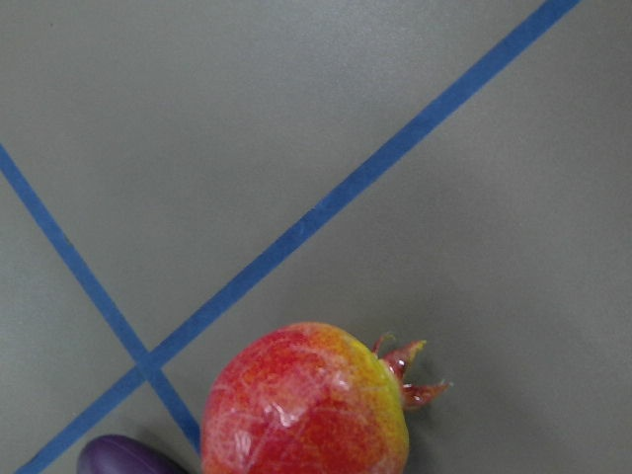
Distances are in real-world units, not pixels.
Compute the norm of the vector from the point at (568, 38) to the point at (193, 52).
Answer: approximately 17.6 cm
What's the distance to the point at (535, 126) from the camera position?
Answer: approximately 19.5 cm
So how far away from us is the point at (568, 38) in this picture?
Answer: approximately 19.2 cm
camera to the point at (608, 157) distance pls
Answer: approximately 18.8 cm
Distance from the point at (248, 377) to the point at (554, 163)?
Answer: approximately 15.2 cm
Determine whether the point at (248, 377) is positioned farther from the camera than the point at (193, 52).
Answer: no
